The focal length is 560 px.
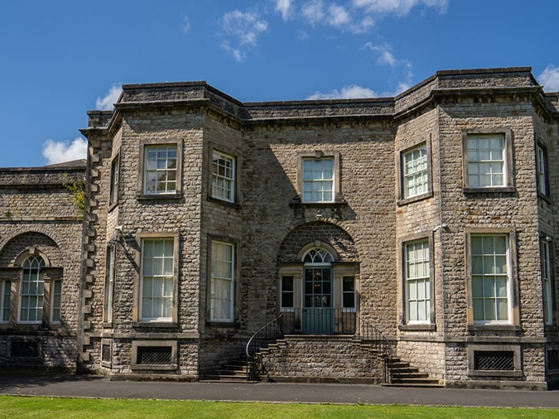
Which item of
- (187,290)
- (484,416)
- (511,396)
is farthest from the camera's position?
(187,290)

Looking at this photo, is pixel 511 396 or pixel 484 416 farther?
pixel 511 396

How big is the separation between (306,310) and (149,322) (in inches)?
189

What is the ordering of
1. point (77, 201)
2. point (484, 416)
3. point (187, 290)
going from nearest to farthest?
point (484, 416) < point (187, 290) < point (77, 201)

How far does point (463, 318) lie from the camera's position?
49.0 ft

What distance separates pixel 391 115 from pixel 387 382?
8295 millimetres

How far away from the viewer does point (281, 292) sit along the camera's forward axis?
17.9 meters

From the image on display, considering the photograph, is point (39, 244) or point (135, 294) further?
point (39, 244)

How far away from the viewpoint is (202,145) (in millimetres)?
17252

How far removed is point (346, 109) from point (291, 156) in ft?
7.80

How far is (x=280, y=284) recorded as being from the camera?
17904mm

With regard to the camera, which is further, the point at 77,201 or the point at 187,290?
the point at 77,201

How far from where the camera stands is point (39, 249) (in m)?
20.7

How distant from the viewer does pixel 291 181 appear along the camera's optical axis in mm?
18422

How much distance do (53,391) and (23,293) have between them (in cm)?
783

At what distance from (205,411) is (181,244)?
7.01 m

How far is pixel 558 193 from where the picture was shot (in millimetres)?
17589

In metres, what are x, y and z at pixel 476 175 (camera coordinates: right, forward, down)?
(5.63, 15.96, -0.95)

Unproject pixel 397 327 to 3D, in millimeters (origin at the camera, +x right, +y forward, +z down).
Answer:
(3587, 16793, 3571)

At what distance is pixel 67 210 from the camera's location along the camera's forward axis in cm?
2085

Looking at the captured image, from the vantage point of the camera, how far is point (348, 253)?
17.8m

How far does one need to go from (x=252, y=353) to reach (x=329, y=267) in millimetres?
3697

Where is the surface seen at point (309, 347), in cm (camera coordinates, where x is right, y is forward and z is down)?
(84, 1554, 384)
